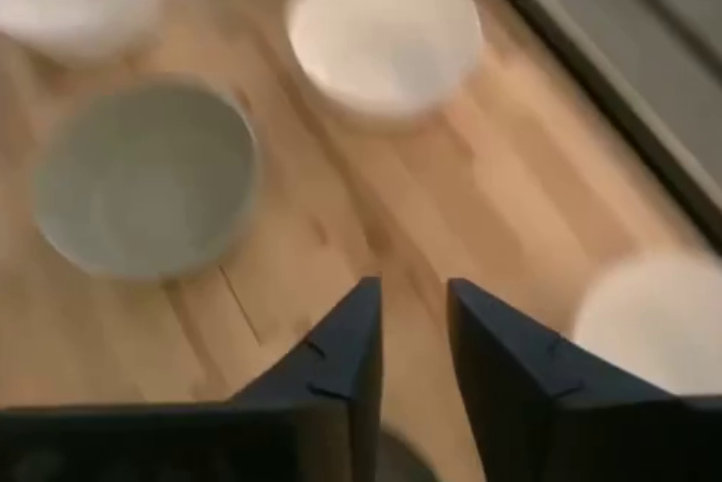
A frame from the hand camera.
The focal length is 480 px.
Horizontal direction the grey bowl at pixel (145, 172) must be moved in the image to align with the gripper: right.
Relative to the grey bowl at pixel (145, 172), the white bowl at pixel (384, 19) is on the right in the image.
Considering only the image's vertical axis, the way the white bowl at pixel (384, 19) lies from the grey bowl at pixel (145, 172) is up.
